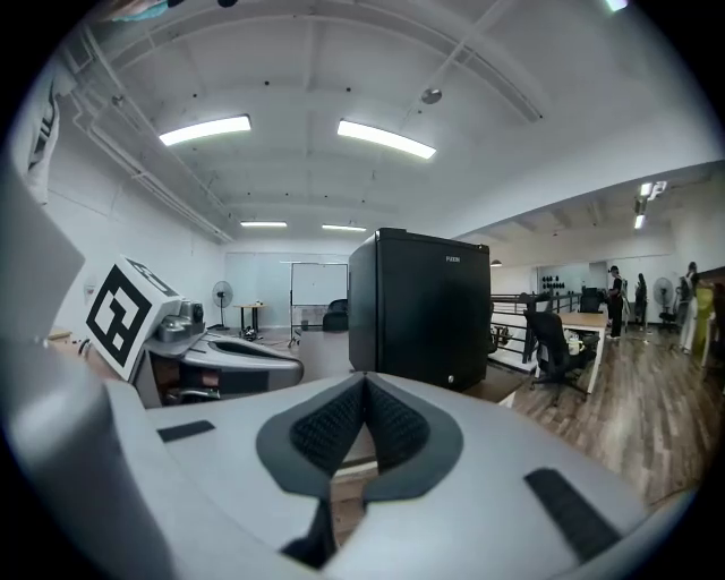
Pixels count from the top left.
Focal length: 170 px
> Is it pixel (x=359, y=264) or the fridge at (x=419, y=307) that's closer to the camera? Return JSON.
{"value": "fridge at (x=419, y=307)"}
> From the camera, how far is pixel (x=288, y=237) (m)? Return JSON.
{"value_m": 5.683}
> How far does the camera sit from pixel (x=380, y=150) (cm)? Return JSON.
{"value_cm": 294.5}
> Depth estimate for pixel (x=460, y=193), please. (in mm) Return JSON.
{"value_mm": 2905}
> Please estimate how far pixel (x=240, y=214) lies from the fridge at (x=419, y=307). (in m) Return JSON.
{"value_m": 7.147}
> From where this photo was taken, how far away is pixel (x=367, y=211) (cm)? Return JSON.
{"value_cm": 557.7}
